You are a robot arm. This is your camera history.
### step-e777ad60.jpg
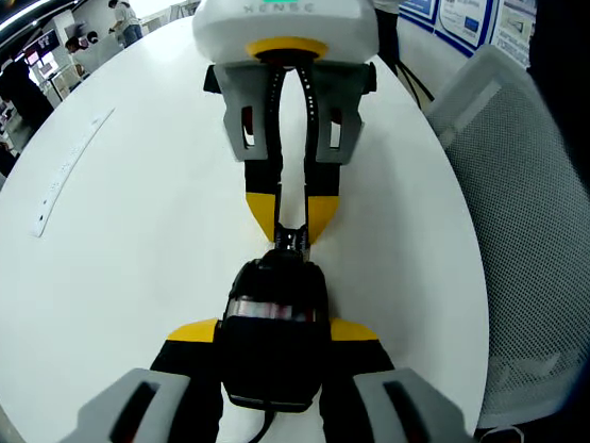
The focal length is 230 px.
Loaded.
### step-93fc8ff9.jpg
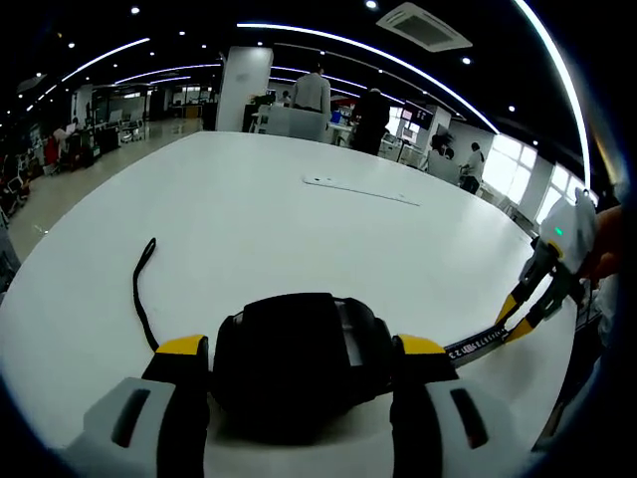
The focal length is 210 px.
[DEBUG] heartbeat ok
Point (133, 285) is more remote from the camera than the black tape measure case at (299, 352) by 0.08 m.
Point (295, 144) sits 0.75 m from the camera.
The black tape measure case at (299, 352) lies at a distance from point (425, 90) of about 6.68 m.
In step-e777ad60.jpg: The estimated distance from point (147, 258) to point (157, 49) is 0.83 m.
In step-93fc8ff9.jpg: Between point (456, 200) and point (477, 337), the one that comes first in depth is point (477, 337).
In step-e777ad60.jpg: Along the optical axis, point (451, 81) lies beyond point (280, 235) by 0.06 m.
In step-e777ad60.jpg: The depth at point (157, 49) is 0.51 m.
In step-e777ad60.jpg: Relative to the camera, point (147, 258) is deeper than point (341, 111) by 0.05 m.
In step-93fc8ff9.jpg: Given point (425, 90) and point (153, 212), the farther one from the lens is point (425, 90).
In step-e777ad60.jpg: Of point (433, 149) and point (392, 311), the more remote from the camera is point (433, 149).
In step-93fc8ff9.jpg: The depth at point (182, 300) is 0.15 m.
